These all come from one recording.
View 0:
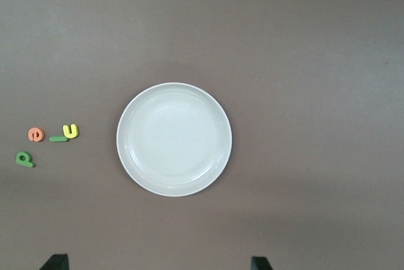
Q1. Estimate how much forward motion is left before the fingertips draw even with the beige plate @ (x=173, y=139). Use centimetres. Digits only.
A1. 39.7

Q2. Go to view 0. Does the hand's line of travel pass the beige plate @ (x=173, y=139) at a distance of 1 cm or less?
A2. No.

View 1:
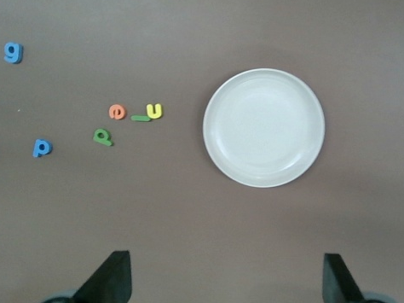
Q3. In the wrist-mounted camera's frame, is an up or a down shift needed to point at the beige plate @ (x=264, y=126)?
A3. up

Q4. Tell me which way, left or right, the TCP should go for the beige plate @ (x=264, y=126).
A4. right

